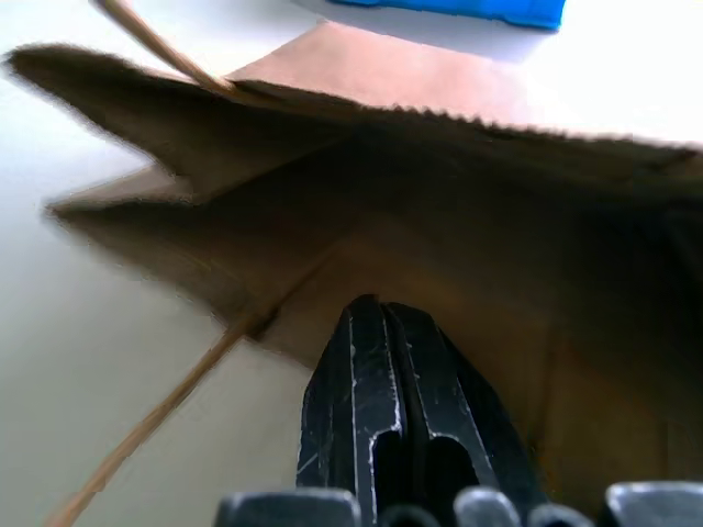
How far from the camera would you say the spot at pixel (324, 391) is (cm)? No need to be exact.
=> Around 7 cm.
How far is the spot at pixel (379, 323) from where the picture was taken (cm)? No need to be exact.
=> Around 8 cm.
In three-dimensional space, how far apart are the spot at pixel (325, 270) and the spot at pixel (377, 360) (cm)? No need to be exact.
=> Around 5 cm.
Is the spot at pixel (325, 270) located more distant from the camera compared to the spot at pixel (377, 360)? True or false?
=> True.
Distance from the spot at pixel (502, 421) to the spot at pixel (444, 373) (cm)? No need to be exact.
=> Around 1 cm.
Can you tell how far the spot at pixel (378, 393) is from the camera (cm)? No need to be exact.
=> Around 6 cm.
